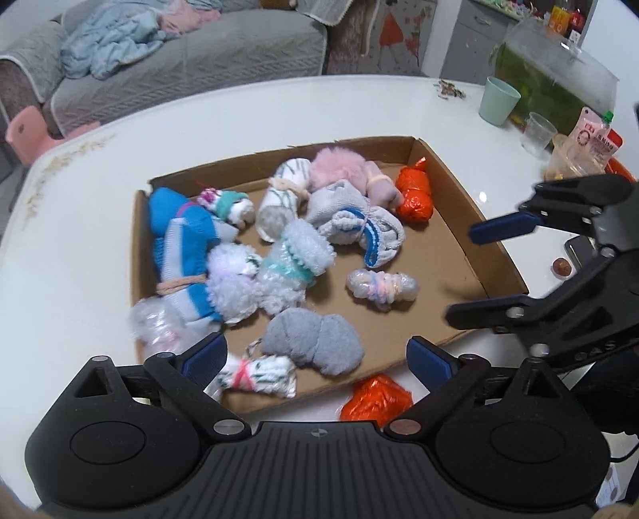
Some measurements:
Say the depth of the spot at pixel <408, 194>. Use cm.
Maybe 29.7 cm.
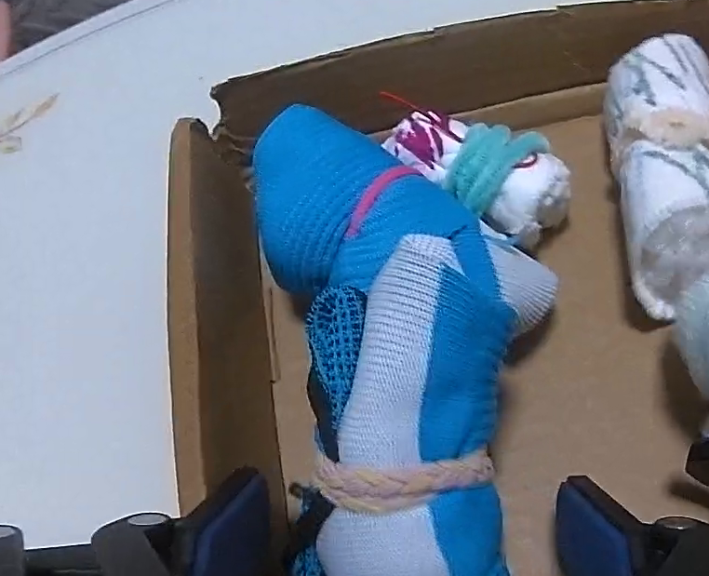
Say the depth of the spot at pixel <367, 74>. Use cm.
Maybe 21.7 cm.
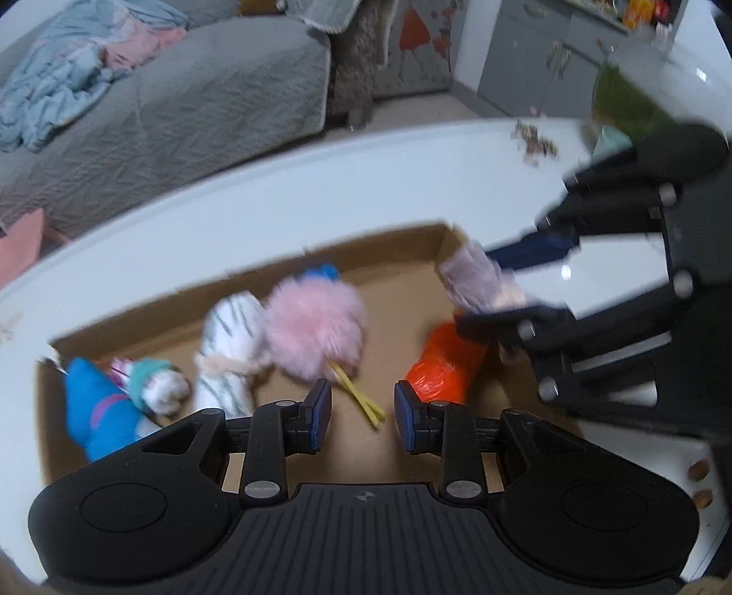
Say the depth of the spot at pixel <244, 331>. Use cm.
Maybe 17.6 cm.
